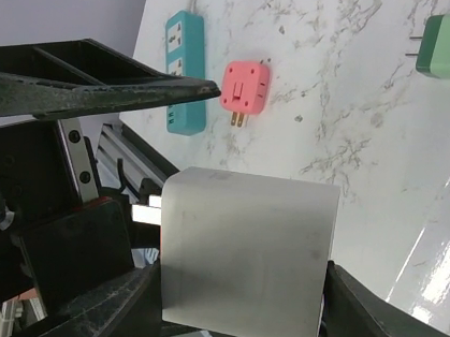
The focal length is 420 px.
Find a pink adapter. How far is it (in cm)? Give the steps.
Pixel: (246, 78)
Opposite edges: (239, 126), (248, 61)
Size in pixels = sqrt((248 - 239)**2 + (126 - 61)**2) = 66 px
Real size ~ 7.4 cm
Depth = focal length * real size / size in pixels = 420 * 7.4 / 66 = 47.1 cm
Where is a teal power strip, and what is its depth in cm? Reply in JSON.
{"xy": [186, 119], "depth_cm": 54.0}
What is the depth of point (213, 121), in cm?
54.5
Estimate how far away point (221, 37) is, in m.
0.536
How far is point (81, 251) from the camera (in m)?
0.198
